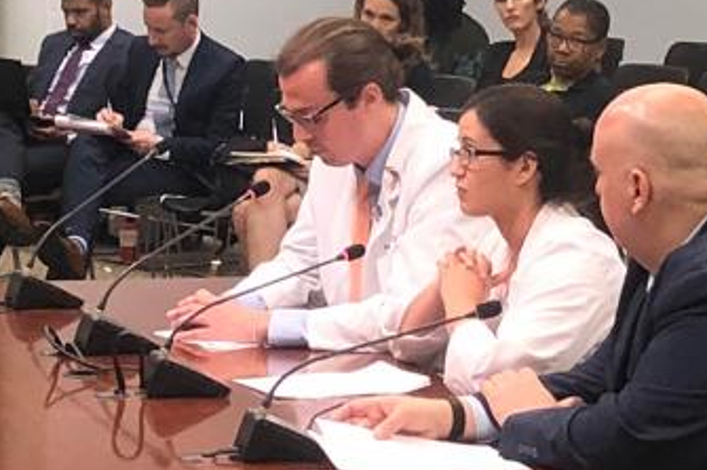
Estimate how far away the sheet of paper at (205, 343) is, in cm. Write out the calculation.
Opposite edges: (155, 337), (255, 348)
Physical size ≈ 18.0 cm
Size in the image = √((255 - 155)² + (348 - 337)²) = 101 px
Focal length ≈ 2120 px
Depth = focal length · physical size / size in the image = 2120 · 18.0 / 101 = 377.8 cm
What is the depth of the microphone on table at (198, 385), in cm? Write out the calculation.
Opposite edges: (141, 388), (363, 247)
Physical size ≈ 40.1 cm
Size in the image = √((363 - 141)² + (388 - 247)²) = 263 px
Depth = focal length · physical size / size in the image = 2120 · 40.1 / 263 = 323.2 cm
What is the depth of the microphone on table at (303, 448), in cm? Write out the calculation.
Opposite edges: (230, 456), (499, 303)
Physical size ≈ 40.5 cm
Size in the image = √((499 - 230)² + (456 - 303)²) = 309 px
Depth = focal length · physical size / size in the image = 2120 · 40.5 / 309 = 277.9 cm
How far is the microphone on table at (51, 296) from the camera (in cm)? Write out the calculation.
Opposite edges: (0, 302), (156, 151)
Physical size ≈ 41.7 cm
Size in the image = √((156 - 0)² + (302 - 151)²) = 217 px
Depth = focal length · physical size / size in the image = 2120 · 41.7 / 217 = 407.4 cm
